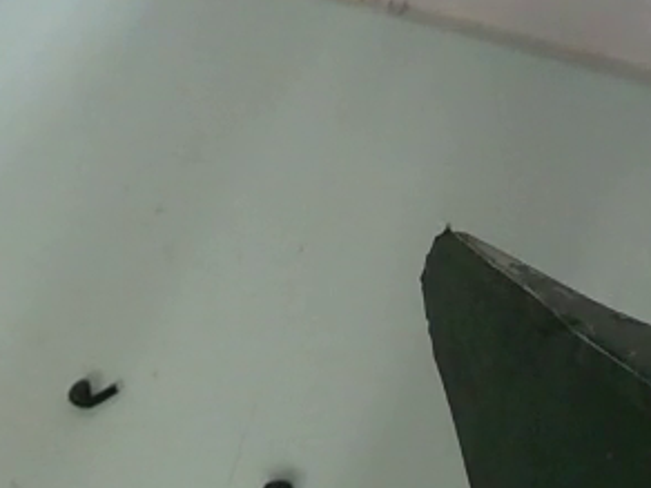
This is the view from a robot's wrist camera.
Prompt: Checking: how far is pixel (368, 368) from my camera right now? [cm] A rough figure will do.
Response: It's about 60 centimeters away.

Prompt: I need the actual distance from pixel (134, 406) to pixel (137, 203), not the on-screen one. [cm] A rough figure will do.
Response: Somewhere around 16 centimeters.

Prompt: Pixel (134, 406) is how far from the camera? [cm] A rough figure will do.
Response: Its depth is about 59 centimeters.

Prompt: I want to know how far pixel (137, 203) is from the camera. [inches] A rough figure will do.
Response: I'd say 27 inches.

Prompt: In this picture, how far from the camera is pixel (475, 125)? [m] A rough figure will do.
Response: About 0.71 meters from the camera.

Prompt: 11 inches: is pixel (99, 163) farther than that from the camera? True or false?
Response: True

